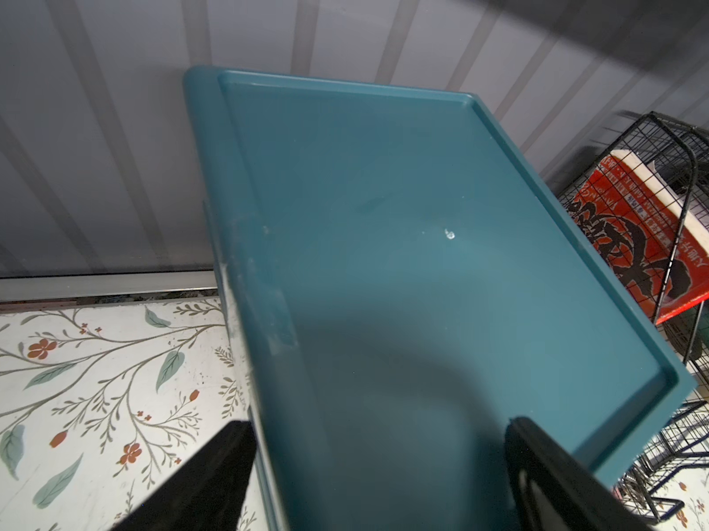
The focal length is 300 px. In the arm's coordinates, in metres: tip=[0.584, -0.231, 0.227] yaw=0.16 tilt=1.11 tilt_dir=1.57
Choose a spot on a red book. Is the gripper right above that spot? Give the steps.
Red book: at (640, 248)
Where the gripper would land: (374, 432)
Offset right in the image ≈ 0.276 m
Offset up in the image ≈ 0.161 m
Image right, in the arm's axes = (cos(yaw), sin(yaw)) = (cos(0.16), sin(0.16)) = (0.987, 0.159)
Image up, in the arm's axes = (-sin(yaw), cos(yaw)) = (-0.159, 0.987)
Move = offset right × image right + offset up × image up = 0.276 × (0.987, 0.159) + 0.161 × (-0.159, 0.987) = (0.247, 0.203) m
New position = tip + move = (0.584, -0.231) + (0.247, 0.203) = (0.831, -0.028) m
Distance to move = √(0.247² + 0.203²) = 0.320 m
Lined up (within 0.02 m)? 0.320 ≥ 0.02, so no
